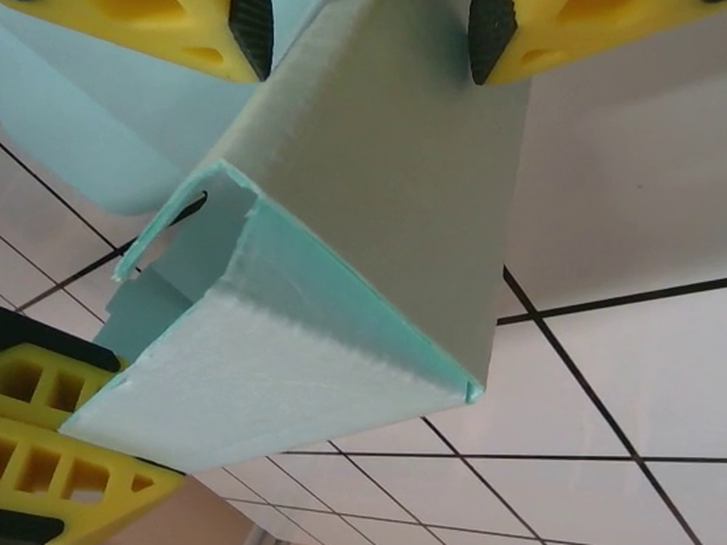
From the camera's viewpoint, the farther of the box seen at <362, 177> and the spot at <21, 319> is the spot at <21, 319>.
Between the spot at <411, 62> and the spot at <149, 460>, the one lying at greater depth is the spot at <149, 460>.
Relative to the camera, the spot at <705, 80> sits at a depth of 12.3 cm.
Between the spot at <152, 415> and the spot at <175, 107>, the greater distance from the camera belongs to the spot at <175, 107>.
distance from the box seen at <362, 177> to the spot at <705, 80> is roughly 10.4 cm
